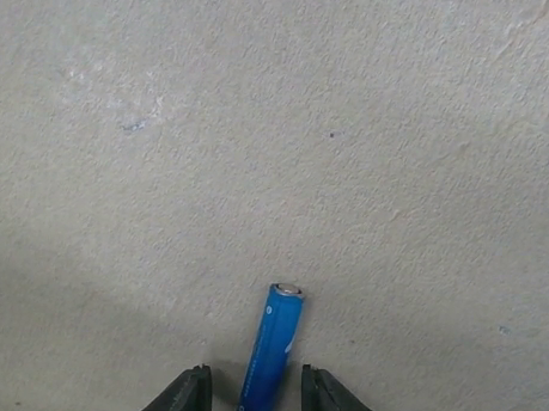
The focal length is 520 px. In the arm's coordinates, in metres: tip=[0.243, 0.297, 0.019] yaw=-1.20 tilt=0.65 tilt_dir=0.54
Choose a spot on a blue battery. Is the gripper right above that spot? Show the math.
Blue battery: pixel (284, 307)
Going straight down, the gripper lands at: (256, 373)
Offset right in the picture ≈ 0.008 m
Offset up in the picture ≈ 0.020 m
Picture right, in the arm's axes = (cos(yaw), sin(yaw)) = (cos(-1.20), sin(-1.20)) = (0.362, -0.932)
Picture up, in the arm's axes = (-sin(yaw), cos(yaw)) = (0.932, 0.362)
Move = offset right * picture right + offset up * picture up = 0.008 * (0.362, -0.932) + 0.020 * (0.932, 0.362) = (0.022, 0.000) m
Target = tip + move = (0.243, 0.297) + (0.022, 0.000) = (0.265, 0.297) m
Length of the move = sqrt(0.022^2 + 0.000^2) = 0.022 m
Lined up (within 0.02 m)? 0.022 >= 0.02, so no
